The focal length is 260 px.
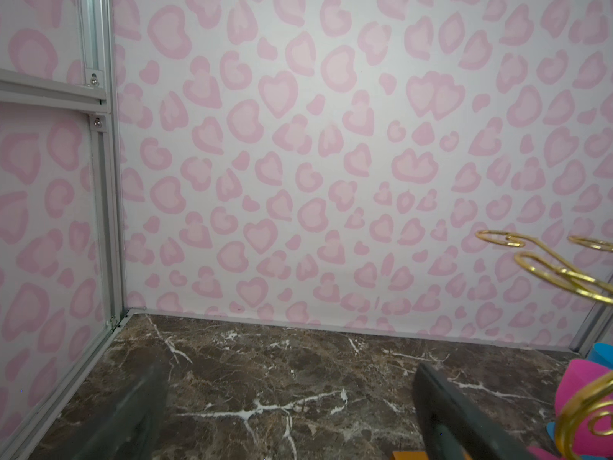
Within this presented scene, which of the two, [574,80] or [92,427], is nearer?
[92,427]

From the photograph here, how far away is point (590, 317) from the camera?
2.457 feet

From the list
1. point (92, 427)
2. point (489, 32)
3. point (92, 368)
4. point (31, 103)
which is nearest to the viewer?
point (92, 427)

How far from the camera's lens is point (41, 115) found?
32.3 centimetres

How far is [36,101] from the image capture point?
279 millimetres

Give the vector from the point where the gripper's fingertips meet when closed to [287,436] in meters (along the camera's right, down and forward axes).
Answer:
(-0.021, 0.233, 0.283)

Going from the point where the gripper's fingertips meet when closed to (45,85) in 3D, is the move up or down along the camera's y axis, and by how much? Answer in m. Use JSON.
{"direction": "up", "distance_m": 0.216}

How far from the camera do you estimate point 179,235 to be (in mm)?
525

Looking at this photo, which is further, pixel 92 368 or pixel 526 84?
pixel 526 84

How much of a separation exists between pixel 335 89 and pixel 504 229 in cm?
49.4

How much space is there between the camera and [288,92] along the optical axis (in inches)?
18.87

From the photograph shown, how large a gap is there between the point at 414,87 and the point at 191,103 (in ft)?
1.392

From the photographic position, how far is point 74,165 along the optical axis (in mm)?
390

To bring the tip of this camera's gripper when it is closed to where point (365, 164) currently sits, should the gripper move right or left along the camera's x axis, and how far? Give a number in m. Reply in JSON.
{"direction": "right", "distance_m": 0.127}

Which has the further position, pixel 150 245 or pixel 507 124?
pixel 507 124

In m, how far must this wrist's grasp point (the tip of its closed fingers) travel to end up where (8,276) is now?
0.434

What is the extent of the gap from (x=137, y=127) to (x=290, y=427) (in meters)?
0.544

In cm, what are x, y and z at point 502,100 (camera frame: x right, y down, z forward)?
(38.8, -24.2, 54.8)

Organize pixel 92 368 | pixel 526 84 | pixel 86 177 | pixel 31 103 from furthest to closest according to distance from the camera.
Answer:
1. pixel 526 84
2. pixel 86 177
3. pixel 92 368
4. pixel 31 103

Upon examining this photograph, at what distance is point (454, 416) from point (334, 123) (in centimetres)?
49.9

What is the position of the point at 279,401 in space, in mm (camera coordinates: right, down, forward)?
(-47, 265, 421)

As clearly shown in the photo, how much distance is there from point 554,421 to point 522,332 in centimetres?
27.2

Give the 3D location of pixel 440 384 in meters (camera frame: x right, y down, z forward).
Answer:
(0.040, 0.044, 0.082)

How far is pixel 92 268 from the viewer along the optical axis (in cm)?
46.9

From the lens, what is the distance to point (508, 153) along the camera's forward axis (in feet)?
1.910

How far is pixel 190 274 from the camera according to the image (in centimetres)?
55.6

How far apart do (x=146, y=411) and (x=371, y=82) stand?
55.4 cm
